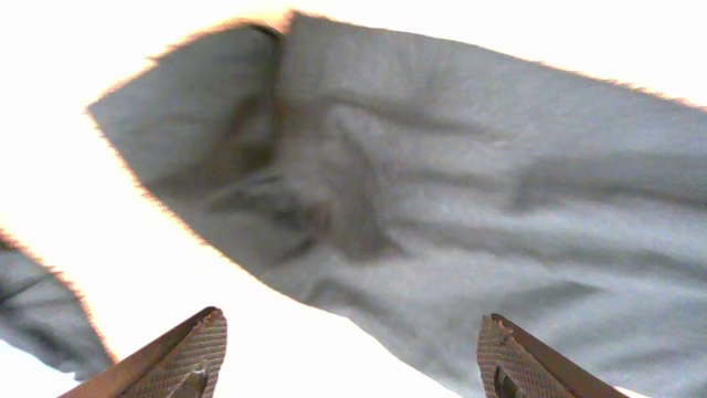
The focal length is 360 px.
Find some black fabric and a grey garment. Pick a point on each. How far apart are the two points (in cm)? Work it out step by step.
Black fabric: pixel (45, 326), depth ≈ 26.2 cm
Grey garment: pixel (438, 182), depth ≈ 23.5 cm
Gap across the image ≈ 30.1 cm
Depth gap = 26.2 - 23.5 = 2.7 cm
Distance = √(gap across the image² + depth gap²) = √(30.1² + 2.7²) = 30.2 cm
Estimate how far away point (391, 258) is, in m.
0.258
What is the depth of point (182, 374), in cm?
7.5
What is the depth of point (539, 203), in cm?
24.3
